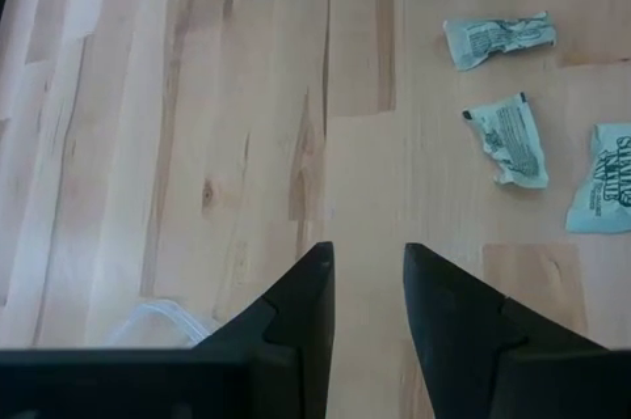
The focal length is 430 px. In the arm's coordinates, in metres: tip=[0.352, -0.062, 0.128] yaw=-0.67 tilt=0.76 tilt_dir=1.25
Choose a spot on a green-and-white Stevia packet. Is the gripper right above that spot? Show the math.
Green-and-white Stevia packet: at (609, 211)
Where the gripper would land: (425, 301)
Error right in the image ≈ 0.087 m
Error up in the image ≈ 0.036 m
Image right, in the arm's axes = (cos(yaw), sin(yaw)) = (cos(-0.67), sin(-0.67)) = (0.784, -0.621)
Image up, in the arm's axes = (-sin(yaw), cos(yaw)) = (0.621, 0.784)
Move = error right · image right + error up · image up = 0.087 · (0.784, -0.621) + 0.036 · (0.621, 0.784) = (0.091, -0.026) m
New position = tip + move = (0.352, -0.062) + (0.091, -0.026) = (0.443, -0.088) m
Distance to move = √(0.091² + (-0.026)²) = 0.095 m
Lined up (within 0.02 m)? 0.095 ≥ 0.02, so no
